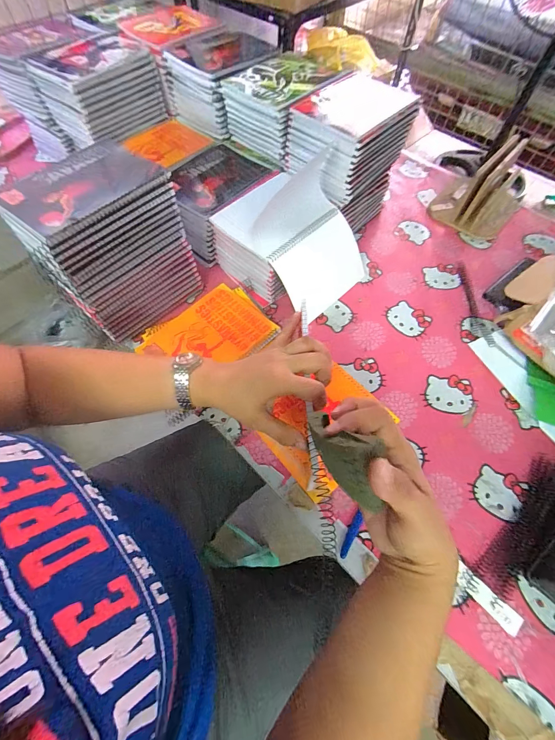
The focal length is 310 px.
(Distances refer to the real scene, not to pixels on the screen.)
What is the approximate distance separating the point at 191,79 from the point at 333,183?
0.380 m

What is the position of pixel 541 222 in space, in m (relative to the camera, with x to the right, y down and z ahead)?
(0.609, -0.340, 0.723)

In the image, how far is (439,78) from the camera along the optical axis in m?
1.501

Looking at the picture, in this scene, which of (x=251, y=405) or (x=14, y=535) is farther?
(x=251, y=405)

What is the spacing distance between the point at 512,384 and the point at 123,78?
0.986m

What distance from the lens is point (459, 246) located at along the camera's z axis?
708mm

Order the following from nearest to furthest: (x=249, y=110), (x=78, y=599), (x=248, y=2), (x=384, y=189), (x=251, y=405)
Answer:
(x=78, y=599)
(x=251, y=405)
(x=249, y=110)
(x=384, y=189)
(x=248, y=2)

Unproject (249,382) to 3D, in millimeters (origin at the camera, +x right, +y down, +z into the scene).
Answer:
(-28, 13, 319)

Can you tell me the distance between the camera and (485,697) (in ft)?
1.178

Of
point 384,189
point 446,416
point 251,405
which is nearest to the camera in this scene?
point 251,405

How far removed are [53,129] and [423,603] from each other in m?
1.086

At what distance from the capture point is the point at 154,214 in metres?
0.481

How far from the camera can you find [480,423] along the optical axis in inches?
20.30

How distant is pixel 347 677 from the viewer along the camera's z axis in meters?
0.233

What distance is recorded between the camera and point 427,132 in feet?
4.742

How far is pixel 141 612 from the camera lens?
0.699 ft

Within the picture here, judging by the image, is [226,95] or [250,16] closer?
[226,95]

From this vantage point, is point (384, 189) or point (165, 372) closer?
point (165, 372)

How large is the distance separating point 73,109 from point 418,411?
879 mm

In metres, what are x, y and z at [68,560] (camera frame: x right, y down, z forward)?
(-0.140, 0.127, 0.210)

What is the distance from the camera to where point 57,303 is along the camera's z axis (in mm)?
1273

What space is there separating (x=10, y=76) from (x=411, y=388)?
104.3cm

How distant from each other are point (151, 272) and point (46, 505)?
0.415m
